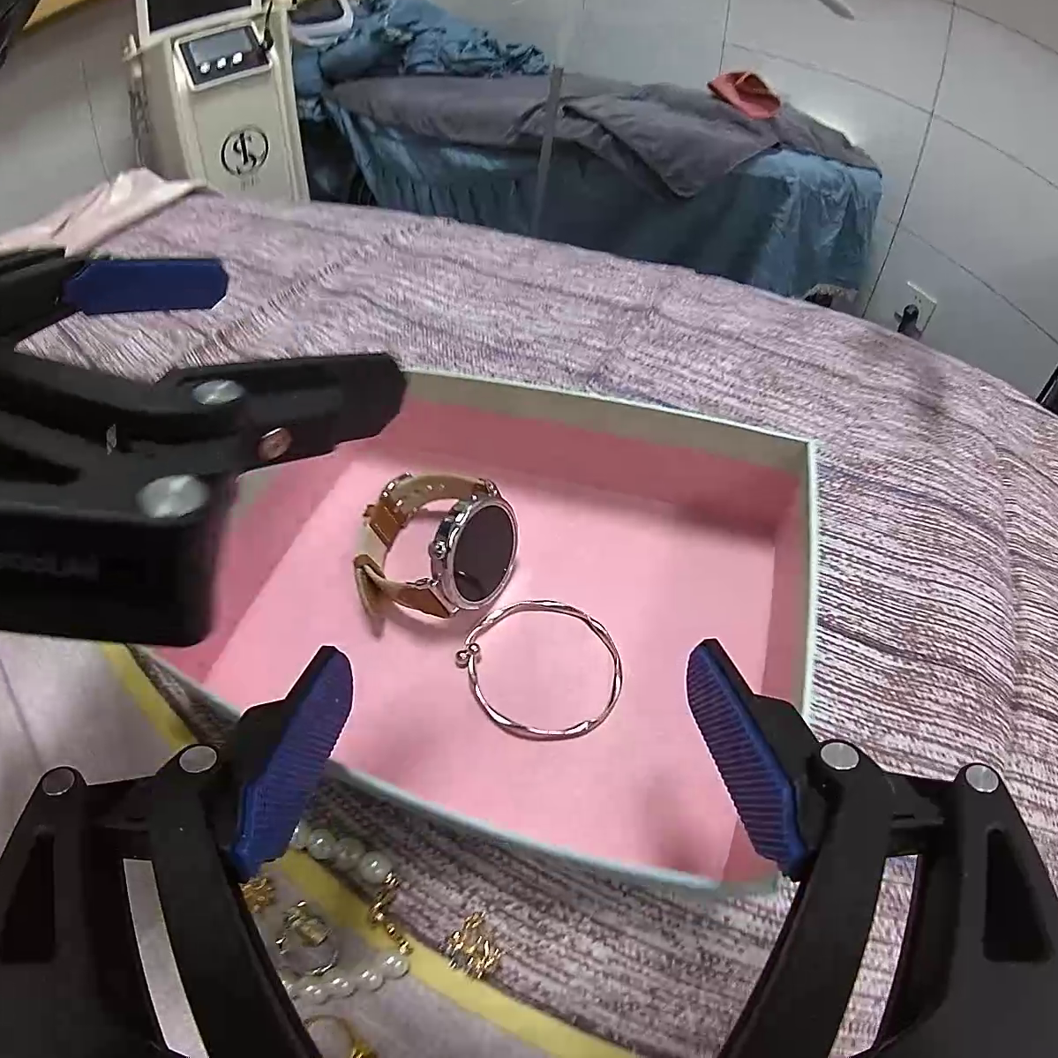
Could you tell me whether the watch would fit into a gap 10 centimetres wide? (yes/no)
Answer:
yes
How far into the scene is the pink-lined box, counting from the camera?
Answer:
The depth is 14.1 centimetres.
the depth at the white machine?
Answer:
Its depth is about 88.4 centimetres.
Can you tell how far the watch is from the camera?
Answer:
The camera is 18.1 centimetres from the watch.
